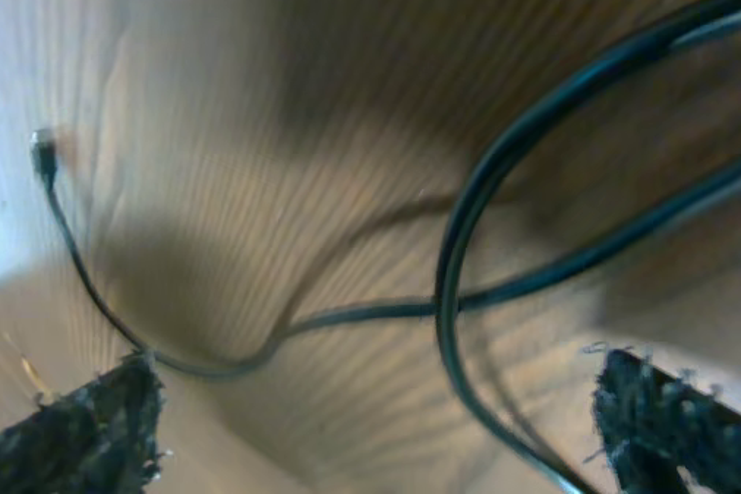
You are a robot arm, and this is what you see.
How far does the hand have to reach forward to get level with the small plug? In metres, please. Just the number.
Answer:
0.182
Find the gripper displacement, left-right and up-down in the camera view, that aligns it with the small plug. In metres, please.
Answer:
left: 0.180; up: 0.008
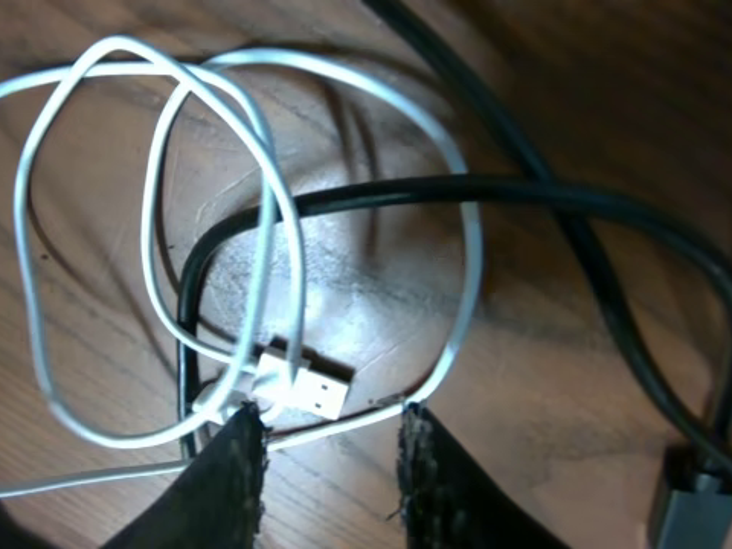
How far does the hand have to reach forward to get level with the black plug? In metres, please. Just the number.
Answer:
0.012
Find the gripper displacement, left-right and up-down in the camera view, that aligns it with the black plug. In metres, please.
Answer:
right: 0.089; down: 0.025
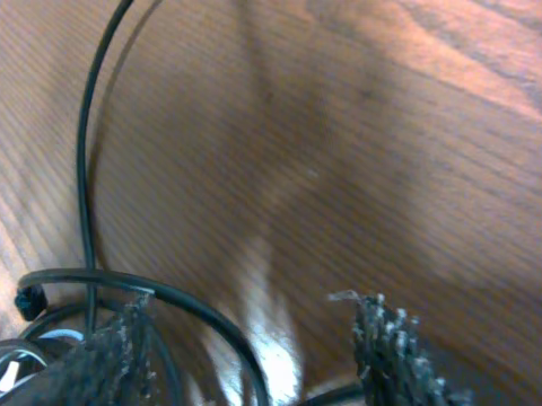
How far does the hand have to reach forward to get level with the black plug at (29, 300)? In metres, please. Just the number.
Answer:
0.062
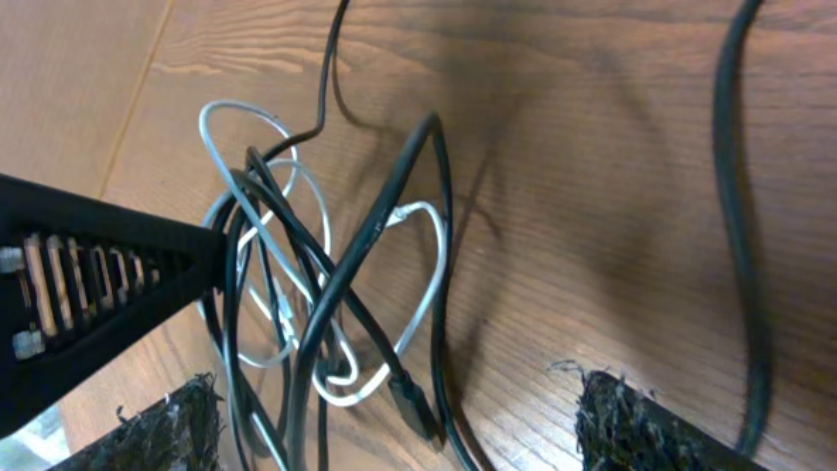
How far does the hand have to reach forward to get level with the black plug? In metres, please. Just the number.
Answer:
0.065
